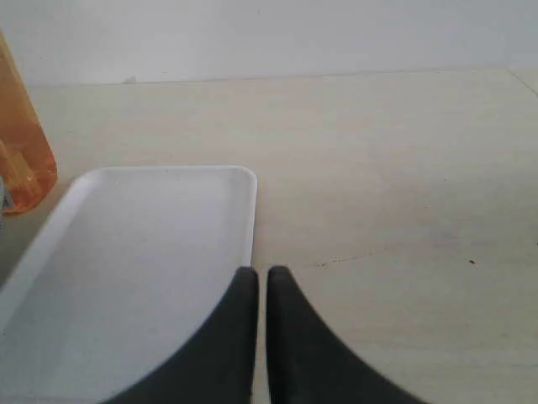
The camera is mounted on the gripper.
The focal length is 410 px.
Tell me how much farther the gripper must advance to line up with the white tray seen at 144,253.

Looks like 21.8 cm.

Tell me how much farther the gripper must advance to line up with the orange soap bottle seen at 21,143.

Looks like 29.5 cm.

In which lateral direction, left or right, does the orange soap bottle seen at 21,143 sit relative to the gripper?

Left, judging by the image.

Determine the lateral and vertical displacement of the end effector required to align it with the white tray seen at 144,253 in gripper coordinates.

To line the gripper up with the white tray seen at 144,253 in its own frame, it should move 10.5 cm to the left and 11.0 cm down.

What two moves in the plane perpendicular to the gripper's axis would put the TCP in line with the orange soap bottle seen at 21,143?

Move the gripper 23.5 cm to the left and 3.2 cm down.

